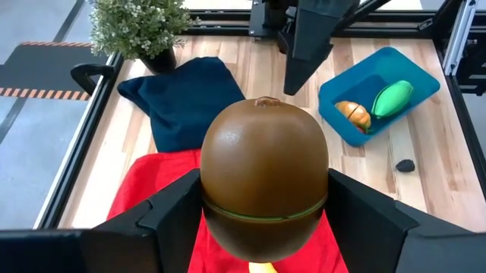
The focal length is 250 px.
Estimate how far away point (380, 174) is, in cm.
43.7
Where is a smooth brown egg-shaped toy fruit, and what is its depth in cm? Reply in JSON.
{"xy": [263, 152], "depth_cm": 8.0}
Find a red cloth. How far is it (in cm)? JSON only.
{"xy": [157, 169], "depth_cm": 46.5}
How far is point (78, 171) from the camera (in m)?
0.477
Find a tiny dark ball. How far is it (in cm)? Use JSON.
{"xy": [405, 166], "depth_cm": 42.4}
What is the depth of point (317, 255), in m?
0.382
